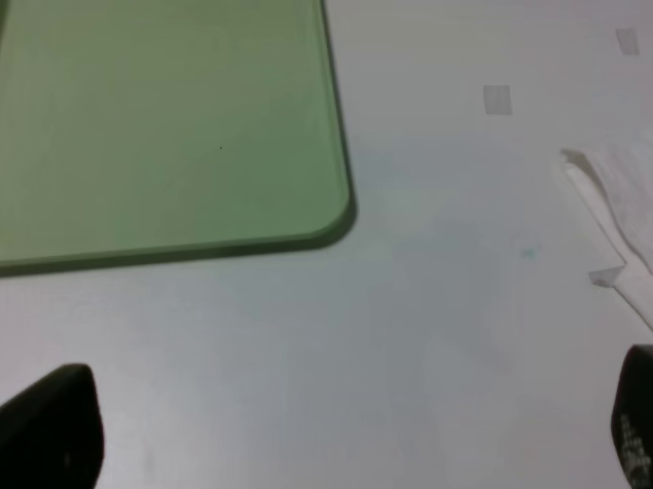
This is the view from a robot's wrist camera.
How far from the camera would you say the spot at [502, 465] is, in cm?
34 cm
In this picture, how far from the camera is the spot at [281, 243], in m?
0.43 m
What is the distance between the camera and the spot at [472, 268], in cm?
41 cm
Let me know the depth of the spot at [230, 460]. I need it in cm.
35 cm
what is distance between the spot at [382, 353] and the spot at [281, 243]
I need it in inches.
4 in
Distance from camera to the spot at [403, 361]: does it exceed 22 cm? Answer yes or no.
yes
